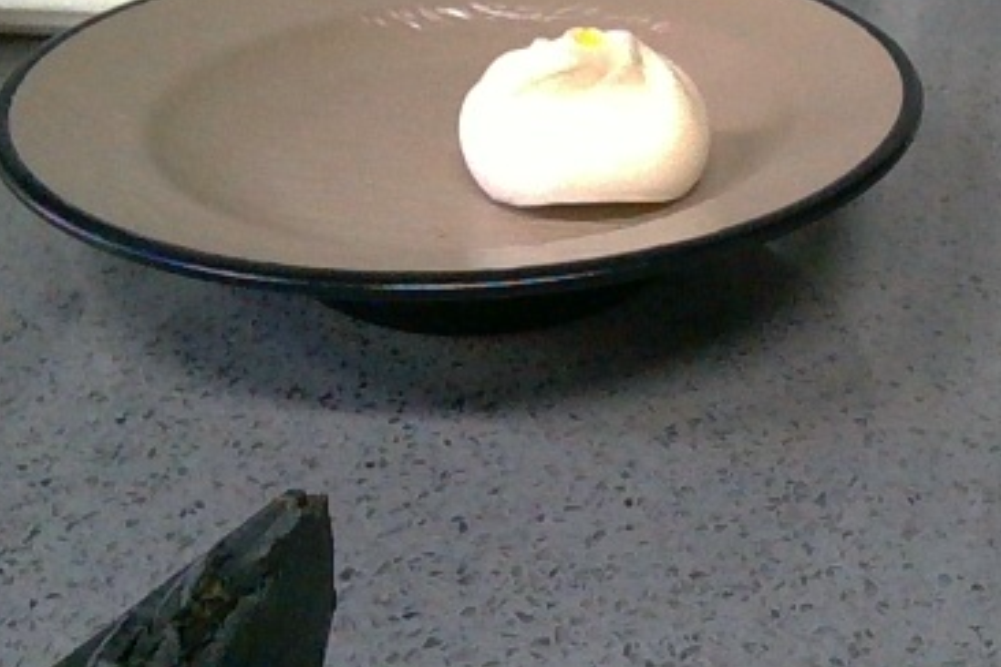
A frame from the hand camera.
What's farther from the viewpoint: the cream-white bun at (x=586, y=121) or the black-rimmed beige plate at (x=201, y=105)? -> black-rimmed beige plate
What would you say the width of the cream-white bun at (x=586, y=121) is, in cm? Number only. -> 4.2
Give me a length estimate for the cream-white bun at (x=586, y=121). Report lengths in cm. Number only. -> 5.9
